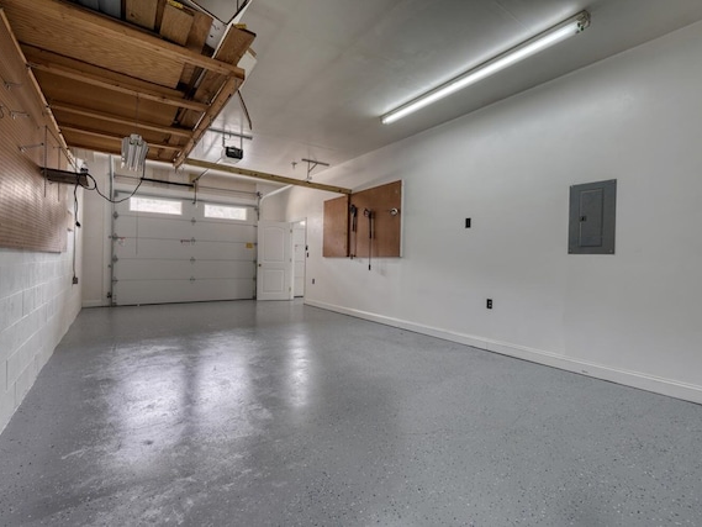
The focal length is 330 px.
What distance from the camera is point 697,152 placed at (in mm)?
2512

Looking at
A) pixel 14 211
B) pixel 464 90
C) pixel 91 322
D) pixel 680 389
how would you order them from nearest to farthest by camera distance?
pixel 14 211, pixel 680 389, pixel 464 90, pixel 91 322

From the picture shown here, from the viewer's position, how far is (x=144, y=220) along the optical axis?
7476 mm

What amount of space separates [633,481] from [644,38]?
3.37m

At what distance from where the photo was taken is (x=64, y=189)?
3.80 metres

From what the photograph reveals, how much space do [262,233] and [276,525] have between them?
7.51 meters

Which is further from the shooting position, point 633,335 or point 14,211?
point 633,335

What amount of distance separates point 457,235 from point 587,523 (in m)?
3.36

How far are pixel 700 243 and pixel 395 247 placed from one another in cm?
340

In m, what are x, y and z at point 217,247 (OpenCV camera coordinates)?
(-3.36, -0.41, 8.33)

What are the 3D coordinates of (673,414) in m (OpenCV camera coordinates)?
(2.30, 1.08, 2.29)

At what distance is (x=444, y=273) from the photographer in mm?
4454

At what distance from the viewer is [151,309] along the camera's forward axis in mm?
6848

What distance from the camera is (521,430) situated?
2.03 meters

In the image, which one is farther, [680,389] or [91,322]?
[91,322]

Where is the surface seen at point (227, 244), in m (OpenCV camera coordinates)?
(-3.16, -0.48, 8.46)

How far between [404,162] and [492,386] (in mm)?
3605

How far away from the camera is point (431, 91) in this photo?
12.0 feet

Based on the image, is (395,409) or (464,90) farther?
(464,90)

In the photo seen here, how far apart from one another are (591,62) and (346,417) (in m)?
3.83

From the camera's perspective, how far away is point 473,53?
2.96 meters

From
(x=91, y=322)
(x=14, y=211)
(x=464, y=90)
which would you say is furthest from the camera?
(x=91, y=322)

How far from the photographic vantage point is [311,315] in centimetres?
633
